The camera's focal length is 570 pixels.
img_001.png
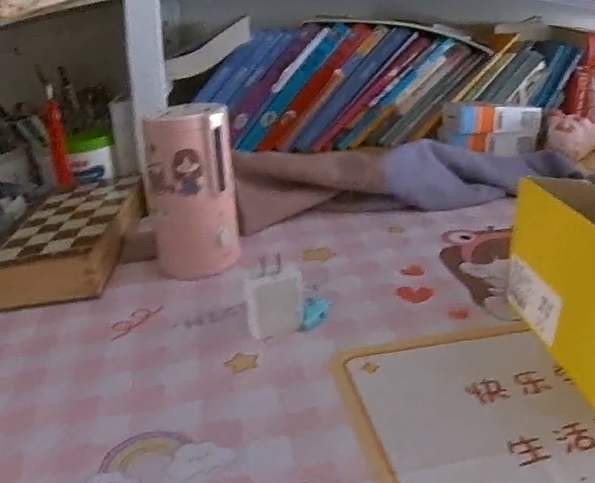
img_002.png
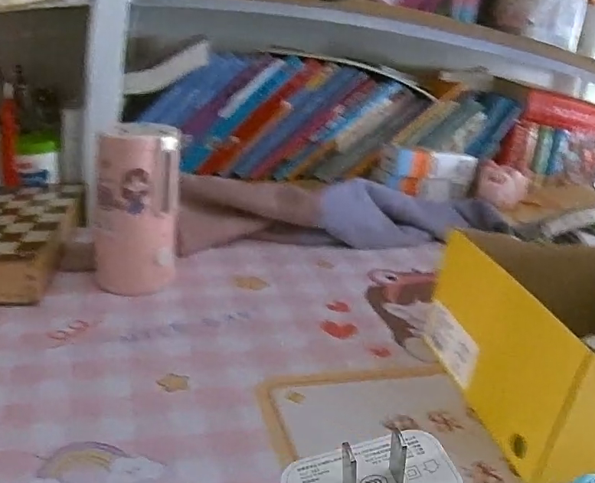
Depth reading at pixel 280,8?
81.6 centimetres

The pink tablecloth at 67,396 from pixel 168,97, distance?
51.4 centimetres

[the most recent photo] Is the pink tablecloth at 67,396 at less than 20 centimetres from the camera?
no

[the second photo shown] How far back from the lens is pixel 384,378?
47.9 centimetres

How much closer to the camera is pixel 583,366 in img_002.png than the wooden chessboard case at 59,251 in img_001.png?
22.8 centimetres

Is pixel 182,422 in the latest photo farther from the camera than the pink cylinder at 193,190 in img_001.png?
no

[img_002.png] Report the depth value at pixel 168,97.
80.8 centimetres

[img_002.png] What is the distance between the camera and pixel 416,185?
86.9 centimetres

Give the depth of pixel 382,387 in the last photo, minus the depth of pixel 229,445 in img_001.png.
11.8 centimetres

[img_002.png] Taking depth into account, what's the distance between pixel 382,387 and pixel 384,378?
1.3 centimetres

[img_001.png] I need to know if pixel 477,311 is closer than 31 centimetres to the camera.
no

